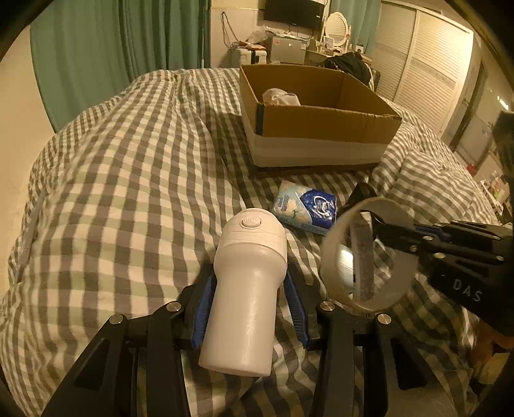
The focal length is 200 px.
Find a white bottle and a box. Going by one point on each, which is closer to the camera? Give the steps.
White bottle: at (246, 292), depth ≈ 8.5 cm
Box: at (318, 128), depth ≈ 20.2 cm
Comparison: 8.5 < 20.2
Answer: white bottle
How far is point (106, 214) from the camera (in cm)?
10.3
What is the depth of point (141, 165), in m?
0.150
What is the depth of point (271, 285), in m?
0.093
